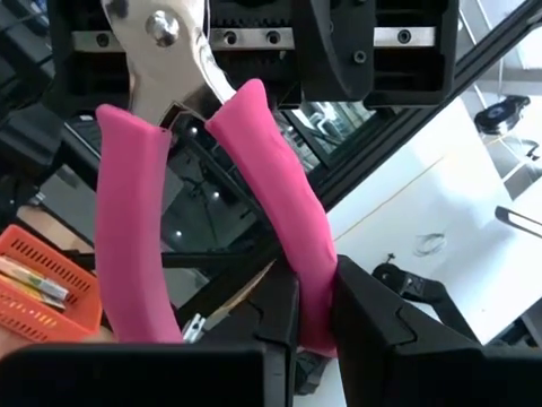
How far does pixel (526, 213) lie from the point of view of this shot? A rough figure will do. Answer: 2.93 metres
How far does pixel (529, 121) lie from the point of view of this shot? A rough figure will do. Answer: 2.90 metres
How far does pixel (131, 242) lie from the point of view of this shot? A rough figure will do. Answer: 0.09 metres
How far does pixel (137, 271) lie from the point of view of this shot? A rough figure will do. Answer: 0.09 metres
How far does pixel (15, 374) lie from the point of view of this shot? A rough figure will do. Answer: 0.04 metres
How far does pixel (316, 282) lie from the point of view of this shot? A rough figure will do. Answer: 0.09 metres
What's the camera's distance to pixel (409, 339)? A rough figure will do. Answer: 0.06 metres
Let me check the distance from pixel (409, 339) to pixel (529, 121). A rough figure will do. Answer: 3.57 metres
